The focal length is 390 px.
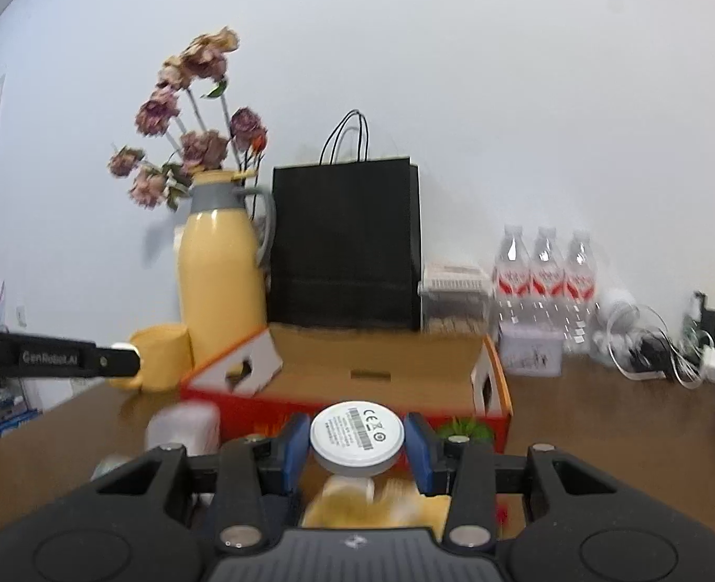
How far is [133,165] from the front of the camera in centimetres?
68.2

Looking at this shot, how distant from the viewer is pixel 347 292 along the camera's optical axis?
0.65 metres

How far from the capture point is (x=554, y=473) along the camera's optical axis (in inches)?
2.90

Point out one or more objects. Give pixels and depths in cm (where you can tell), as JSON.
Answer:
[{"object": "clear jar", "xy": [184, 429]}, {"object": "round white disc", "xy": [358, 434], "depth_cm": 12.9}]

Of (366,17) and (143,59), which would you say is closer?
(366,17)

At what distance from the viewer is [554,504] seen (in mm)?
61

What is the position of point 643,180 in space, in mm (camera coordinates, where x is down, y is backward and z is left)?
(-223, -568, -534)

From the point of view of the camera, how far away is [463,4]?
0.60 meters

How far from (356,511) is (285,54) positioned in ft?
2.74

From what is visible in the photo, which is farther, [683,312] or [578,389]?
[683,312]

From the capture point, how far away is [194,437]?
0.906 feet

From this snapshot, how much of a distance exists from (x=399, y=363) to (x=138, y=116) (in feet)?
2.15

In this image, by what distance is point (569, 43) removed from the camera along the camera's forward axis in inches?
21.95

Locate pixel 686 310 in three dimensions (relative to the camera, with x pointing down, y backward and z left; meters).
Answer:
(0.018, -0.572, -0.659)

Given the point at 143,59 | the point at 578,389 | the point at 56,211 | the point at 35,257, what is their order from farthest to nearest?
the point at 35,257 → the point at 56,211 → the point at 143,59 → the point at 578,389

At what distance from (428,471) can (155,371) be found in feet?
1.71

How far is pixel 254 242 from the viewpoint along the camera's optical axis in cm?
59.1

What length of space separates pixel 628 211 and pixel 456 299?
1.283ft
